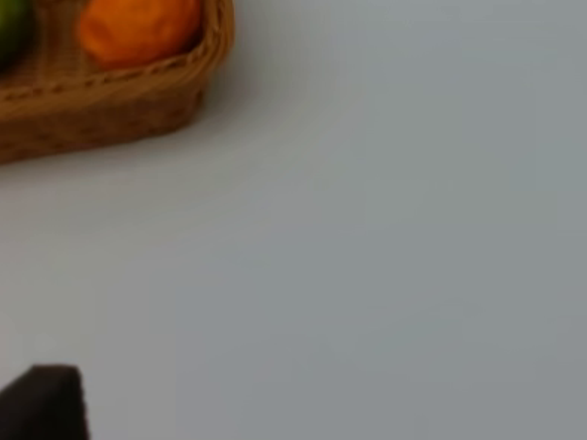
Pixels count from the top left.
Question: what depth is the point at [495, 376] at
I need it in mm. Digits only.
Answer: 421

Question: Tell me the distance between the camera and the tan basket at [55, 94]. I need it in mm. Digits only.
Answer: 492

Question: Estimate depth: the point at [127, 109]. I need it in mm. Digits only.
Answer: 524

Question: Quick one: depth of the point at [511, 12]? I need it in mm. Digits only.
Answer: 597

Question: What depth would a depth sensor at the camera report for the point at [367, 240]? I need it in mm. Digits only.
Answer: 485

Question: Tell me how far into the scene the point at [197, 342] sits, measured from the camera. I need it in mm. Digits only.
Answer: 458

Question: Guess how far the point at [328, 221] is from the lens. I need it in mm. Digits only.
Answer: 498

